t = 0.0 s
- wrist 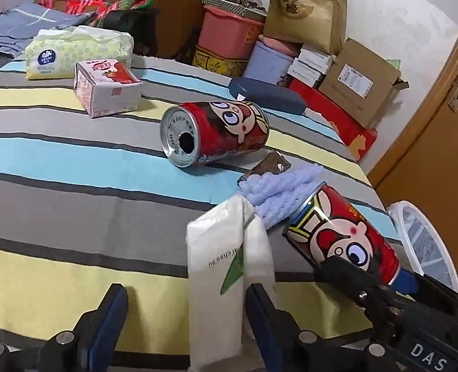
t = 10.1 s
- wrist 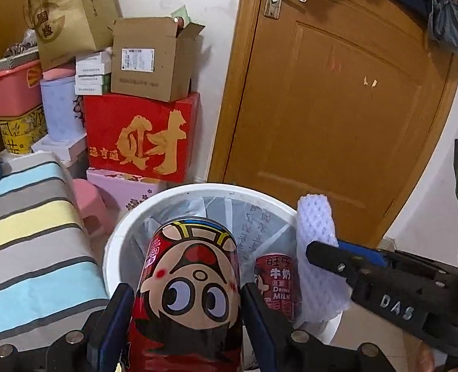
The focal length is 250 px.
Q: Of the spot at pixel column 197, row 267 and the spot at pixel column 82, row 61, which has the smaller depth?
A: Weighing the spot at pixel column 197, row 267 against the spot at pixel column 82, row 61 for camera distance, the nearer is the spot at pixel column 197, row 267.
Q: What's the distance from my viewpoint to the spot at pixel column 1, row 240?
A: The image puts the spot at pixel column 1, row 240 at a depth of 17.5 cm.
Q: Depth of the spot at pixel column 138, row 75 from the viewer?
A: The estimated depth of the spot at pixel column 138, row 75 from the camera is 68.2 cm.
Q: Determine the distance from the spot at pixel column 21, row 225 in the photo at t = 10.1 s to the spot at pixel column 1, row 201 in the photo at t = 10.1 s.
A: The direct distance between the spot at pixel column 21, row 225 in the photo at t = 10.1 s and the spot at pixel column 1, row 201 in the photo at t = 10.1 s works out to 6.7 cm.
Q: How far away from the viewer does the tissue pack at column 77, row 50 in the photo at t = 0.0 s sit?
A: The distance from the camera to the tissue pack at column 77, row 50 in the photo at t = 0.0 s is 21.9 cm.
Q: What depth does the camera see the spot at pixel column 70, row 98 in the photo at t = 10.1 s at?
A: Relative to the camera, the spot at pixel column 70, row 98 in the photo at t = 10.1 s sits at a depth of 72.6 cm.
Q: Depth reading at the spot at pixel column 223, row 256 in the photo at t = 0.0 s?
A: Measured from the camera, the spot at pixel column 223, row 256 in the photo at t = 0.0 s is 10.6 cm away.
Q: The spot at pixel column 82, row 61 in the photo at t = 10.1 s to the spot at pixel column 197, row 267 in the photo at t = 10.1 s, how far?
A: The distance of the spot at pixel column 82, row 61 in the photo at t = 10.1 s from the spot at pixel column 197, row 267 in the photo at t = 10.1 s is about 84.2 cm.
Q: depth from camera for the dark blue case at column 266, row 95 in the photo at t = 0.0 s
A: From where the picture was taken, the dark blue case at column 266, row 95 in the photo at t = 0.0 s is about 35.8 cm away.
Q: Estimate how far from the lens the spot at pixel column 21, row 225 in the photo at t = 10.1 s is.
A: As far as I can tell, the spot at pixel column 21, row 225 in the photo at t = 10.1 s is 20.0 cm from the camera.
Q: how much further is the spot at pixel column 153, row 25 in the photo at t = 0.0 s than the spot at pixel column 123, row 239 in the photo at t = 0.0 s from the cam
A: The depth of the spot at pixel column 153, row 25 in the photo at t = 0.0 s exceeds that of the spot at pixel column 123, row 239 in the photo at t = 0.0 s by 54.0 cm.
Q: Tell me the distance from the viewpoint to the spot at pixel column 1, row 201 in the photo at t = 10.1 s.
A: The z-distance from the camera to the spot at pixel column 1, row 201 in the photo at t = 10.1 s is 21.8 cm.
